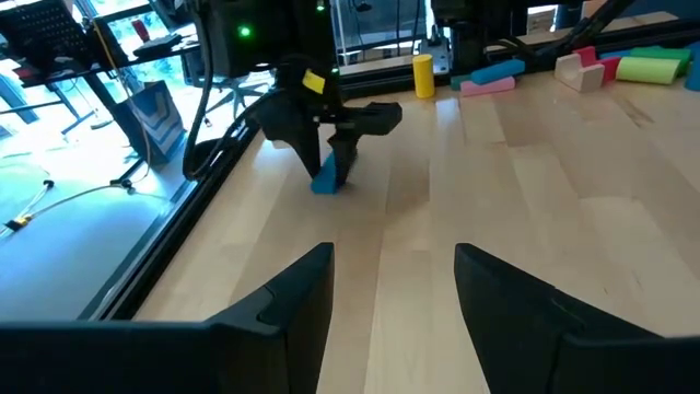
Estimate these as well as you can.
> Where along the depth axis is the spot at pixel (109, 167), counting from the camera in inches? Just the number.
104.7
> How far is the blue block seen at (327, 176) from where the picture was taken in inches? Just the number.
16.6
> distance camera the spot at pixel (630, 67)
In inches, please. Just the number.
17.8
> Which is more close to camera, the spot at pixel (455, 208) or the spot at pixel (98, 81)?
spot at pixel (455, 208)
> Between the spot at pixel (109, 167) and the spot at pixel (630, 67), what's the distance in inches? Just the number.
122.8
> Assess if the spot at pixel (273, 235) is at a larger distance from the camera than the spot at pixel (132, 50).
No.
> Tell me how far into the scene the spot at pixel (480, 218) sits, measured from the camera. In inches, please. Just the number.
13.3
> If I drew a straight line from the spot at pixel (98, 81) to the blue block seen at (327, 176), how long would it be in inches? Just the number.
100.1
